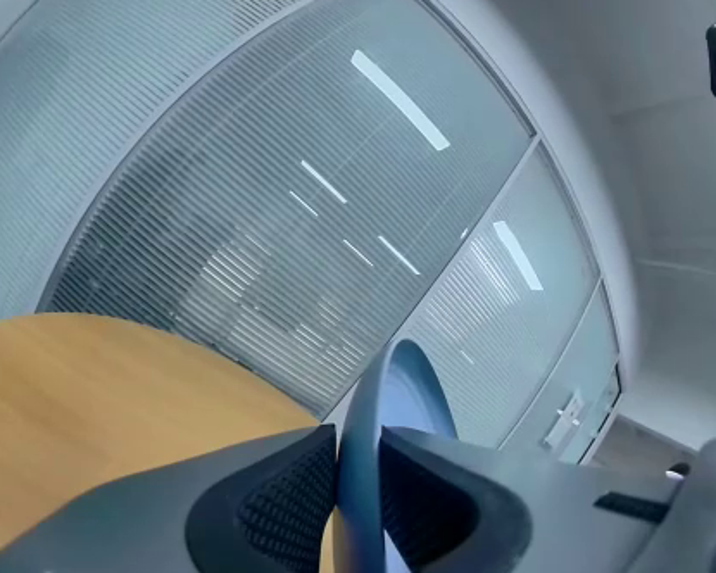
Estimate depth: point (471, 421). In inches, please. 44.8
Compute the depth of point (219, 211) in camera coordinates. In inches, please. 27.7
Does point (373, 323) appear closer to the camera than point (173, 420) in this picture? nope
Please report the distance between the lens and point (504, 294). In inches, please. 43.0
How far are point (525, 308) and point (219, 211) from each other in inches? 52.9
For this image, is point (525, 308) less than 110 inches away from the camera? yep
